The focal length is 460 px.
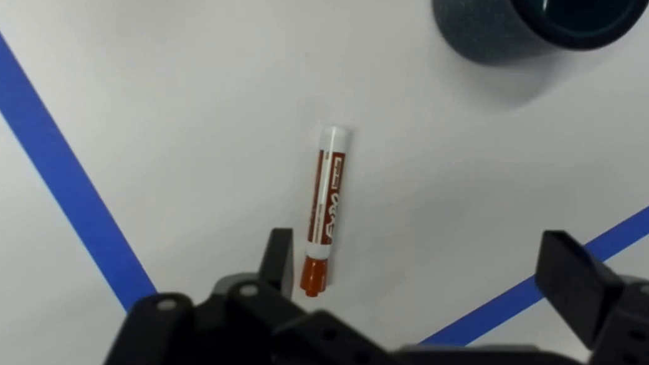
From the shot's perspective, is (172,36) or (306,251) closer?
(172,36)

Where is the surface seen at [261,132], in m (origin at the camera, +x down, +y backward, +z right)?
(-0.034, -0.314, -0.043)

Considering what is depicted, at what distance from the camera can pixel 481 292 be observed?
0.369 m

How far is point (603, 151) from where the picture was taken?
0.380m

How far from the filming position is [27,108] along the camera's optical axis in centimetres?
28.1

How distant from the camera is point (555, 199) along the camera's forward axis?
37.5 centimetres

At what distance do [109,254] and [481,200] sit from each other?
273 millimetres

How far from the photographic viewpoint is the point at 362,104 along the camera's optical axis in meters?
0.329

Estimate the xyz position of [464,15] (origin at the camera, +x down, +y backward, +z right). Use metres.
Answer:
(-0.105, -0.290, 0.088)

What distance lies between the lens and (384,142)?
33.5 cm

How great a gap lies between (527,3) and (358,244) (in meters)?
0.189

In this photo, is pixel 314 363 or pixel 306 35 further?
pixel 306 35

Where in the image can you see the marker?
[325, 210]

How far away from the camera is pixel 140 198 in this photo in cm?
30.2

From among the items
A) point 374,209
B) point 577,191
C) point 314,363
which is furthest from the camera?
point 577,191

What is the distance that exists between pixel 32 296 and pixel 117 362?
0.256 metres

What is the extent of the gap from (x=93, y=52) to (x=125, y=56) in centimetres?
1.9

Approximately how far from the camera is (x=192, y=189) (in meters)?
0.308
